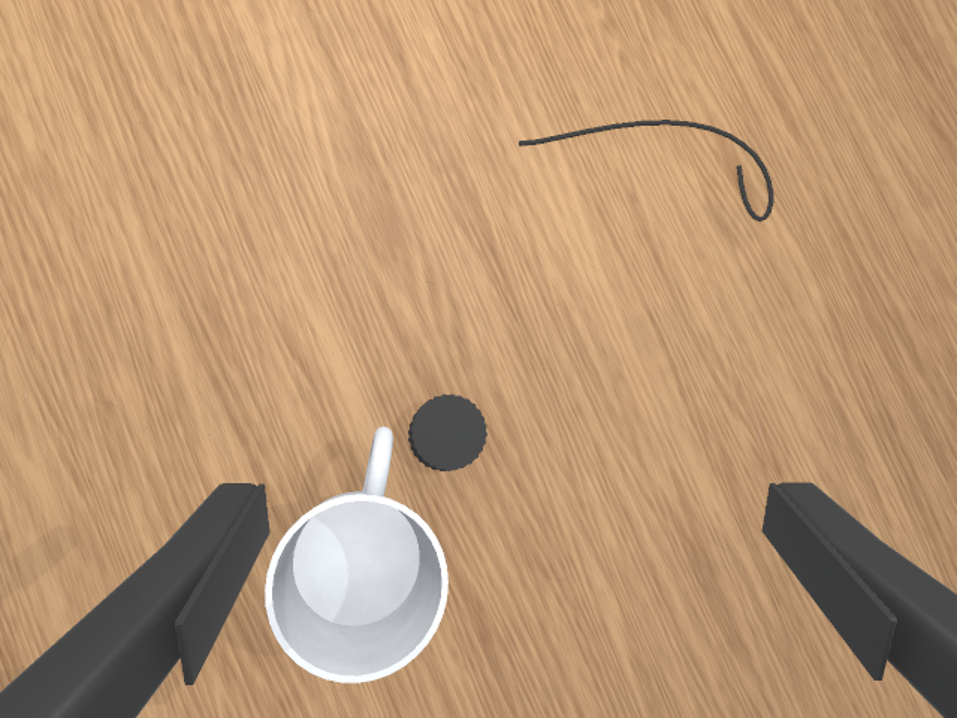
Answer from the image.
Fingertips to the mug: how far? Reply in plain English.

It measures 30.7 cm.

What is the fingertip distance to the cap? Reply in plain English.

28.2 cm, roughly.

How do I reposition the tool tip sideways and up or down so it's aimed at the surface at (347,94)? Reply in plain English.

Correction is 9.3 cm left and 9.8 cm up.

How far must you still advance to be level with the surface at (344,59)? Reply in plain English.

That'd be 40.1 cm.

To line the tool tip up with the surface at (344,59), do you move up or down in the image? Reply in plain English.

Move the hand up.

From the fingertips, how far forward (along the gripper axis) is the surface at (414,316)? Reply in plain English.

Roughly 32.0 cm.

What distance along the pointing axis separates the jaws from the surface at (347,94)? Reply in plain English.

38.8 cm forward.

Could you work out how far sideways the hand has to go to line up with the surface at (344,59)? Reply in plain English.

Around 9.6 cm left.

